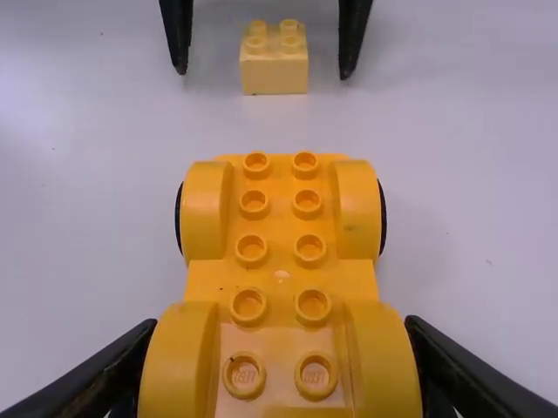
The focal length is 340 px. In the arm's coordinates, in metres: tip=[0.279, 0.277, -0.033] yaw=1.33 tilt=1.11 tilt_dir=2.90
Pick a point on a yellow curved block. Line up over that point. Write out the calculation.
Yellow curved block: pixel (282, 331)
Going straight down, the gripper lands at: (282, 338)
Gap right in the image ~ 0.001 m
Gap up in the image ~ -0.004 m
Image right, in the arm's axes = (cos(yaw), sin(yaw)) = (cos(1.33), sin(1.33)) = (0.238, 0.971)
Image up, in the arm's axes = (-sin(yaw), cos(yaw)) = (-0.971, 0.238)
Move = gap right * image right + gap up * image up = 0.001 * (0.238, 0.971) + (-0.004) * (-0.971, 0.238) = (0.004, 0.000) m
Target = tip + move = (0.279, 0.277) + (0.004, 0.000) = (0.283, 0.277) m
Length of the move = sqrt(0.004**2 + 0.000**2) = 0.004 m
Lined up before the move (within 0.02 m)? 0.004 < 0.02, so yes
